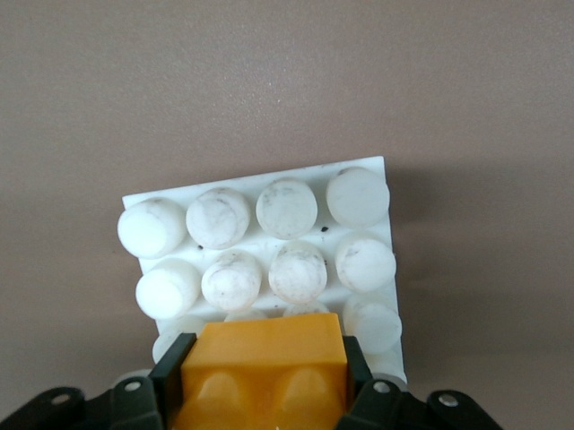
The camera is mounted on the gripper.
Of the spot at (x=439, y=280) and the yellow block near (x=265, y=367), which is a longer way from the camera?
The spot at (x=439, y=280).
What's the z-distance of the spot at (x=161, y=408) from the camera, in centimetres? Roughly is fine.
About 11 centimetres.
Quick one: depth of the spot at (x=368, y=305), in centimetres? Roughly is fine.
About 16 centimetres.
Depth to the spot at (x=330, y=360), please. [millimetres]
About 122 millimetres.
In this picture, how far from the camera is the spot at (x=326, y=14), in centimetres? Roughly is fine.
About 15 centimetres.
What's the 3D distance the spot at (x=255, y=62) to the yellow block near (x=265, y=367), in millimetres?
About 128 millimetres.
